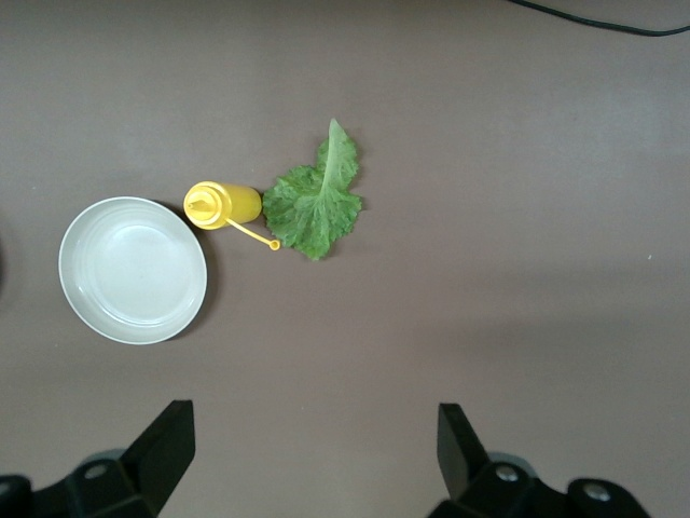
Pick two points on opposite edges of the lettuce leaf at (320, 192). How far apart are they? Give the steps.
Real span: about 10.5 cm
Edges: (294, 168), (353, 223)
Span in pixels = sqrt((353 - 294)^2 + (223 - 168)^2) = 81 px
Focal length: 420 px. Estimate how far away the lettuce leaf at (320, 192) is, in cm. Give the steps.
Depth = focal length * real span / span in pixels = 420 * 10.5 / 81 = 54.4 cm
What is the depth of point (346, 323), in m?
0.574
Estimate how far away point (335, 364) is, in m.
0.584
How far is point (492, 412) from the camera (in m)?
0.588
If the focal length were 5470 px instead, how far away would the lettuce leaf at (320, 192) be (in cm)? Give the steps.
Depth = focal length * real span / span in pixels = 5470 * 10.5 / 81 = 709.1 cm
